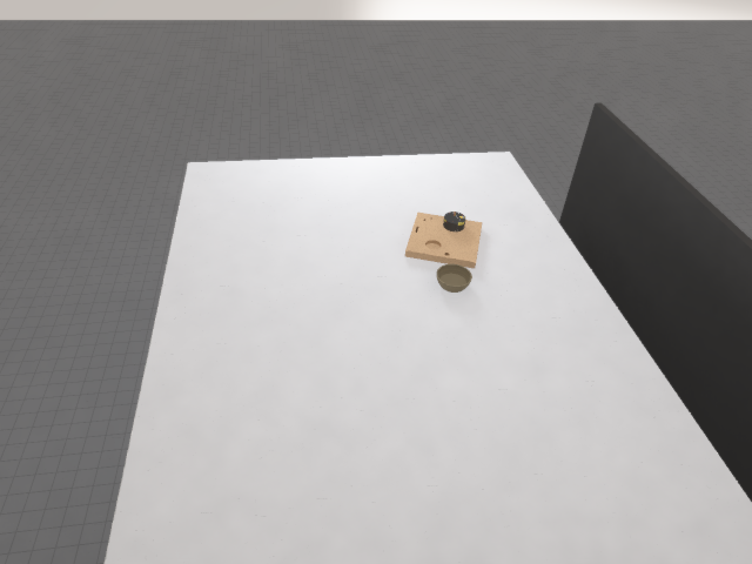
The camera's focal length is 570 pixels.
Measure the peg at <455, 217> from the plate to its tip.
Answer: 22 millimeters
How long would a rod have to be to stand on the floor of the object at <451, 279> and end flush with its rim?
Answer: 18 millimeters
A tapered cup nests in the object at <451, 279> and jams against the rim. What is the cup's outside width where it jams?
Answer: 66 millimeters
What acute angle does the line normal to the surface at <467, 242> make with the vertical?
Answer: 0°
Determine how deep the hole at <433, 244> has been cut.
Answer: 9 millimeters
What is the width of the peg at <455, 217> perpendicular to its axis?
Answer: 48 millimeters
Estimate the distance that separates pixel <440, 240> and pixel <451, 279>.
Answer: 118 millimeters
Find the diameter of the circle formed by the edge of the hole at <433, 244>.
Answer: 34 millimeters
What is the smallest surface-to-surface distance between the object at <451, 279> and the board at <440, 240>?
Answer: 27 millimeters
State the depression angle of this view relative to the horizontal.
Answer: 40°
